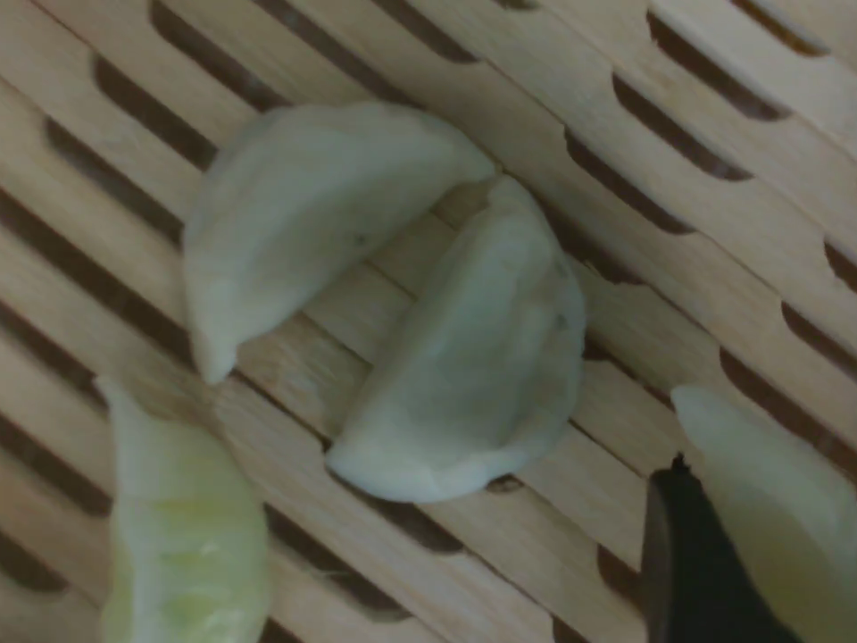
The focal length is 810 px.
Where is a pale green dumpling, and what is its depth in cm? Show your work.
Position in the image: (189, 597)
Endpoints: (114, 511), (263, 507)
Apparent size = √((263 − 114)² + (511 − 507)²) = 149 px
Physical size ≈ 2.3 cm
Depth = focal length × physical size ÷ apparent size = 810 × 2.3 ÷ 149 = 12.5 cm
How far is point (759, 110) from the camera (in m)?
0.16
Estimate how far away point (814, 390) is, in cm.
15.2
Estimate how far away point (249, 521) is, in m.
0.13
